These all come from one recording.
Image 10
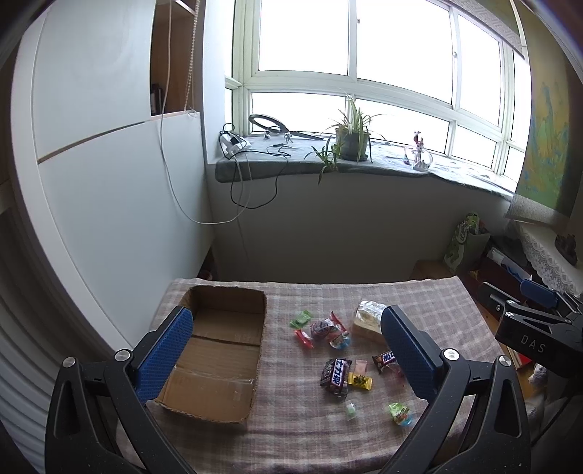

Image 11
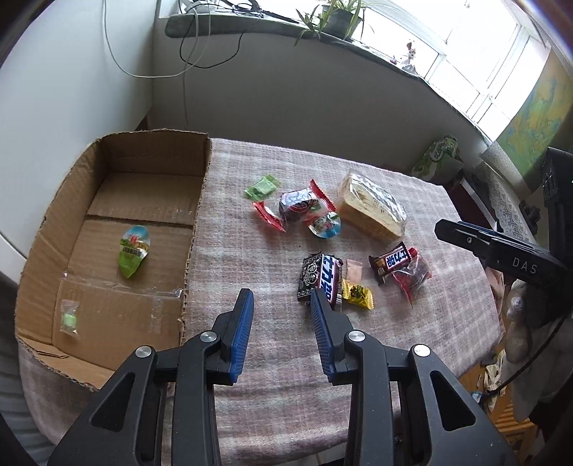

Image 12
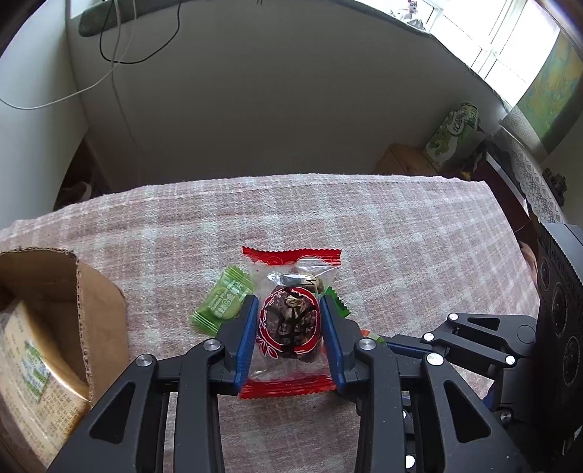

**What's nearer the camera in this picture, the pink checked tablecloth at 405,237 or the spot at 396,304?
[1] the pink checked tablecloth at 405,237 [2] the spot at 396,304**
[2] the spot at 396,304

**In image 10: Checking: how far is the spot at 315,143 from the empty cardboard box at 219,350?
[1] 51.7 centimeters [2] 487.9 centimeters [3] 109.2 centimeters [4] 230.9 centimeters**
[3] 109.2 centimeters

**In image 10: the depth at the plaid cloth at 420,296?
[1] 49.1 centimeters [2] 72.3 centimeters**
[1] 49.1 centimeters

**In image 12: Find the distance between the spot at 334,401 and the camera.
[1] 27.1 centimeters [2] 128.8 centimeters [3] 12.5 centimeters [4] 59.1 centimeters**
[3] 12.5 centimeters

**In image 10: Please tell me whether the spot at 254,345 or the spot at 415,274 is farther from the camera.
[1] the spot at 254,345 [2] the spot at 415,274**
[2] the spot at 415,274

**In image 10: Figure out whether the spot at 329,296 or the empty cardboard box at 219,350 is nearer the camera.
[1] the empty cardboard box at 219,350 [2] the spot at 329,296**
[1] the empty cardboard box at 219,350

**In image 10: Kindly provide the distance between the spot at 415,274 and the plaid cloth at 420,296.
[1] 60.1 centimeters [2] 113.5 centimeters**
[1] 60.1 centimeters

